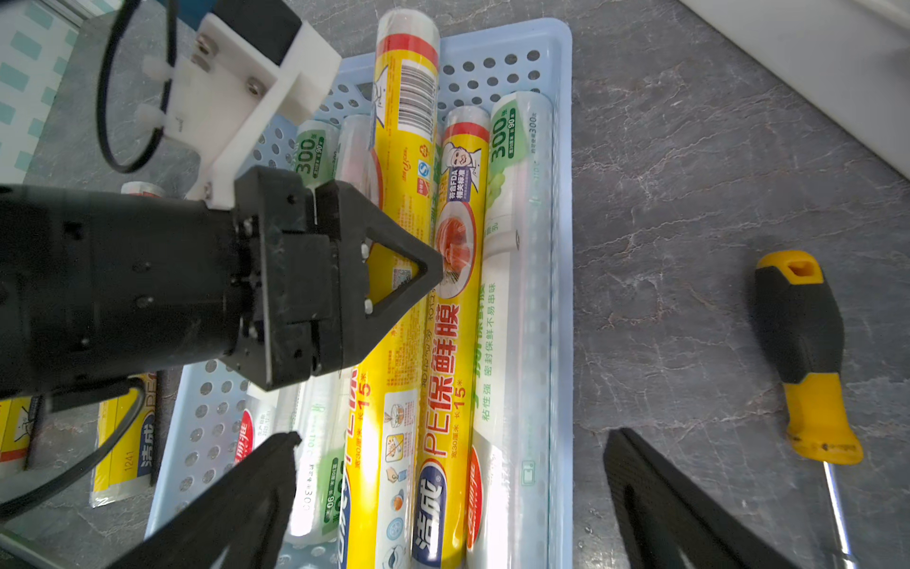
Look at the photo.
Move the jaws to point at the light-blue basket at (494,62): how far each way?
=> To aim the arm at the light-blue basket at (494,62), jog it 31 millimetres right and 114 millimetres up.
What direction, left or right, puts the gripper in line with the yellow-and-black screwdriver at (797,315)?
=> In this image, the yellow-and-black screwdriver at (797,315) sits on the gripper's right.
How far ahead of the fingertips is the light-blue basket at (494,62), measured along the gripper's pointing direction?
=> Projected onto the approach axis, the distance from the fingertips to the light-blue basket at (494,62) comes to 202 millimetres.
